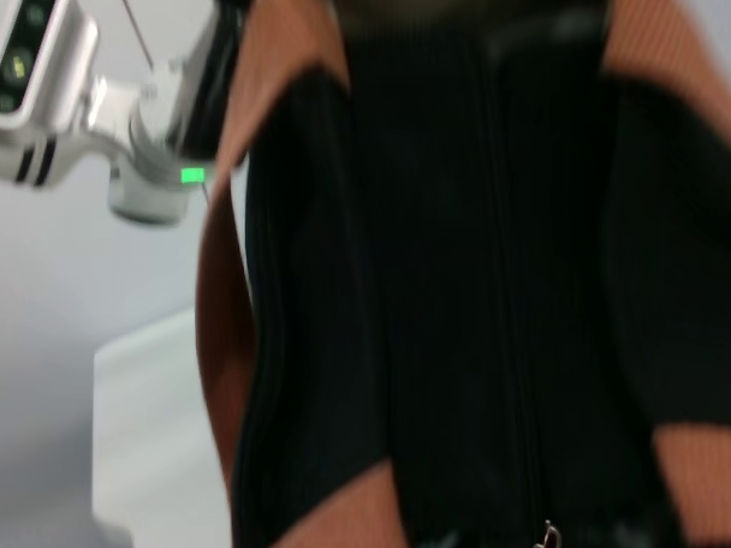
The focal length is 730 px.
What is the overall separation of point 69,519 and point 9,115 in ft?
2.243

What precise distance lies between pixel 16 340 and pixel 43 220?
0.144 m

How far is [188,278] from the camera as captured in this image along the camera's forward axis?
35.60 inches

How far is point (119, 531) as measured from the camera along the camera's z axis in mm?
712

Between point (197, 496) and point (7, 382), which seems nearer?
point (197, 496)

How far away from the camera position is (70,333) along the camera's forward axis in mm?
868

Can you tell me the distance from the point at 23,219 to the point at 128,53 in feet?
0.724

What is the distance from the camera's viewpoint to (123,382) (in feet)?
2.742

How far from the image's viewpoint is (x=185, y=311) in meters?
0.916

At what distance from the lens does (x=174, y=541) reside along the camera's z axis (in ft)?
2.165

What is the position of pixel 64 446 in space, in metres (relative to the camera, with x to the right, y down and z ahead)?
(-0.368, 0.211, 0.899)

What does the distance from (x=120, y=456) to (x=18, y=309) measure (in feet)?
0.729

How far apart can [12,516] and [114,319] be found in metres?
0.273

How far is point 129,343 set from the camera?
2.940 ft

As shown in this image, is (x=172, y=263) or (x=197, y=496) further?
(x=172, y=263)

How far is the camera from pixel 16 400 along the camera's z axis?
0.864 meters

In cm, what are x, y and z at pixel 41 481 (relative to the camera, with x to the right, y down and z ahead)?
(-39.5, 25.4, 89.8)

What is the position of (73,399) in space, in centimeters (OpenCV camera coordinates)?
(-35.2, 15.2, 88.7)

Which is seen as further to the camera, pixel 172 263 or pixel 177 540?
pixel 172 263

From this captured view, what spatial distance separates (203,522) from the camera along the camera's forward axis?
2.188 ft

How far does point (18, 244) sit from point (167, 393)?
0.798 feet
